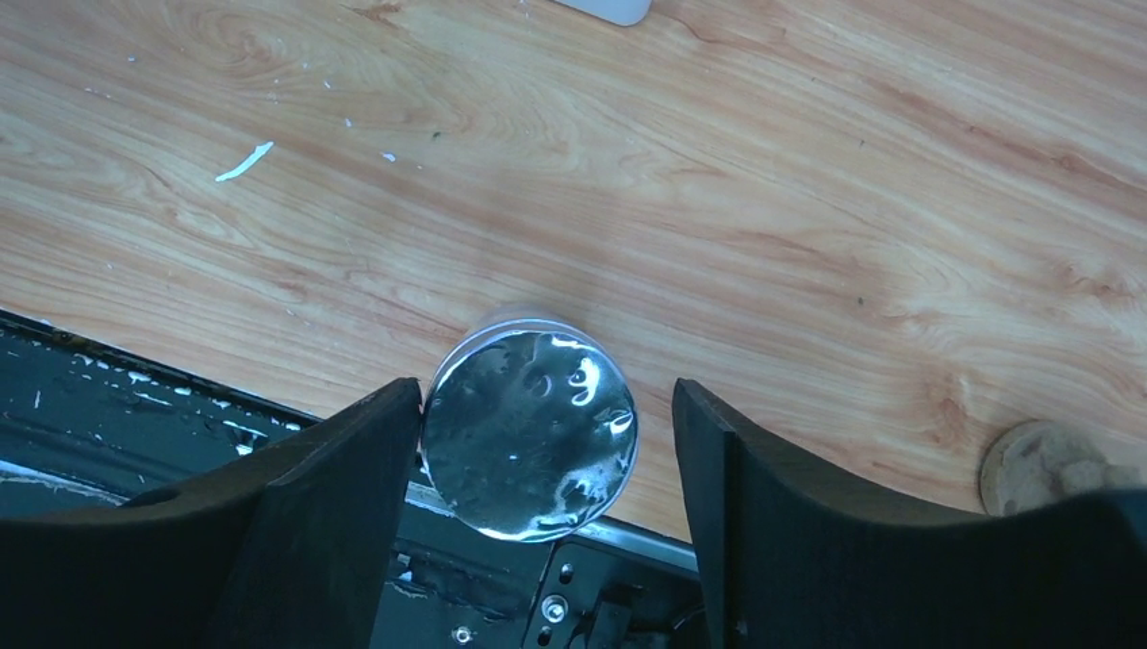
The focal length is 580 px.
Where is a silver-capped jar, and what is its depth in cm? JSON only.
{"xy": [532, 413], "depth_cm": 14.4}
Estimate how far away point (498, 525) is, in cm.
14.7
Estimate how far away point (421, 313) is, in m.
0.296
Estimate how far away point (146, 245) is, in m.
0.289
